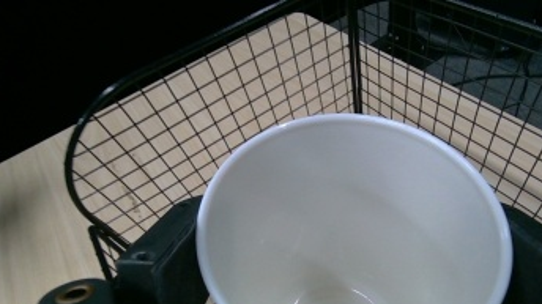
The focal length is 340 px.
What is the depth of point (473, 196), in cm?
7.8
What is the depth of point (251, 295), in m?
0.10
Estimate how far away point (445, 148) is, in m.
0.08
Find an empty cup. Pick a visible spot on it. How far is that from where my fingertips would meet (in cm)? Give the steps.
Where the fingertips would meet: at (333, 208), depth ≈ 11.2 cm
Empty cup: at (352, 243), depth ≈ 12.4 cm
Forward = object depth − fingertip depth = 12.4 − 11.2 = 1.2 cm
Right of the fingertips ≈ 0.8 cm
Down from the fingertips ≈ 1.3 cm
Straight-line distance = √(forward² + right² + down²) = √(1.2² + 0.8² + 1.3²) = 1.9 cm
